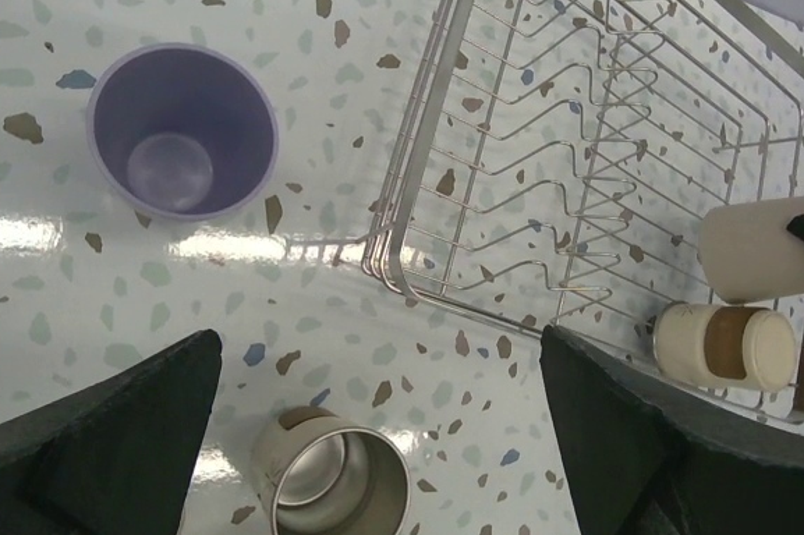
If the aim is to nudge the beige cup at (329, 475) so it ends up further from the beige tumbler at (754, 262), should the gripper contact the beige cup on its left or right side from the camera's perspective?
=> Right.
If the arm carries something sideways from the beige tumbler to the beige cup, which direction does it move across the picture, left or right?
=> Left.
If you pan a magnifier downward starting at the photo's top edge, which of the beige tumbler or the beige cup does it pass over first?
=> The beige tumbler.
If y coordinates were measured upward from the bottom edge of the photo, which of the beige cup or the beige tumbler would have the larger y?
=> The beige tumbler.
